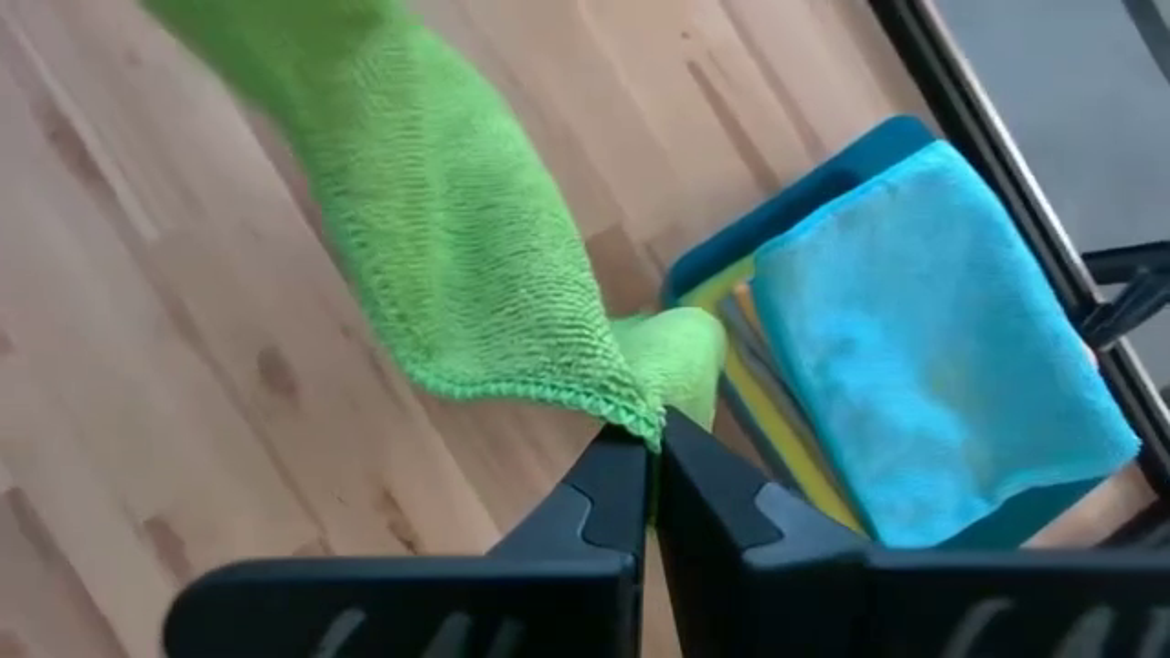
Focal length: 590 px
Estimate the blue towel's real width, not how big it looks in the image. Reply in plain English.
Approximately 0.150m.
